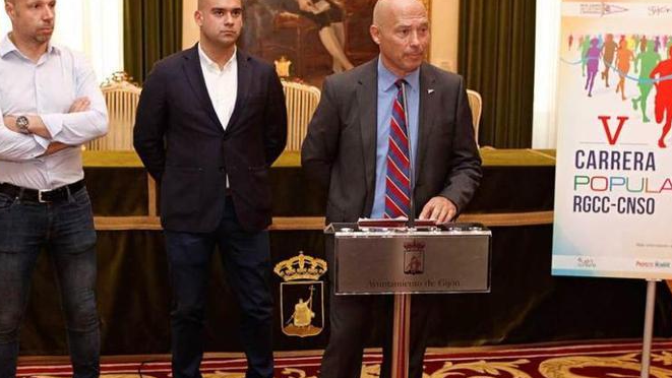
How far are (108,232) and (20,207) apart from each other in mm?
961

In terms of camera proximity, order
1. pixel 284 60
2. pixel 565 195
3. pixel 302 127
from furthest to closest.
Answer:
pixel 284 60 > pixel 302 127 > pixel 565 195

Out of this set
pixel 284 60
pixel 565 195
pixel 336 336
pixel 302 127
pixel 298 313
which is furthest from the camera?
pixel 284 60

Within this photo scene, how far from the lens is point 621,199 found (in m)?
3.26

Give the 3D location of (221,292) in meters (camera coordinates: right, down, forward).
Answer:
(-0.53, 0.47, 3.89)

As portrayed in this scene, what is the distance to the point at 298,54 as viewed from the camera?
22.3ft

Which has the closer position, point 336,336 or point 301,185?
point 336,336

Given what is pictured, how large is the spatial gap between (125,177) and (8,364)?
1.06 metres

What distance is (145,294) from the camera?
3871 mm

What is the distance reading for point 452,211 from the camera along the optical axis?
2535 millimetres

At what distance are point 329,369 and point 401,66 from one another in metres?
1.03

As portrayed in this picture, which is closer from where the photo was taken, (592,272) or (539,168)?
(592,272)

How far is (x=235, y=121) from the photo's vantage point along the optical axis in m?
3.06

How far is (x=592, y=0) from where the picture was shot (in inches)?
126

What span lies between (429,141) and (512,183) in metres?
1.42

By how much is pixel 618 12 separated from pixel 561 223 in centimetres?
85

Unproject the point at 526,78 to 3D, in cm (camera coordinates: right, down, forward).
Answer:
(160, -93, 700)

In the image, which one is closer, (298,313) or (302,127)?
(298,313)

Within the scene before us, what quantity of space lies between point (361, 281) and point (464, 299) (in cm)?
222

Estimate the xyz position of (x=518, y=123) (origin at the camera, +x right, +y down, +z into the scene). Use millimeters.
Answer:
(1541, -552, 7034)

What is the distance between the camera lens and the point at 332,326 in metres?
2.80

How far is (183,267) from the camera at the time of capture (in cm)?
311

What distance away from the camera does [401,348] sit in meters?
2.13
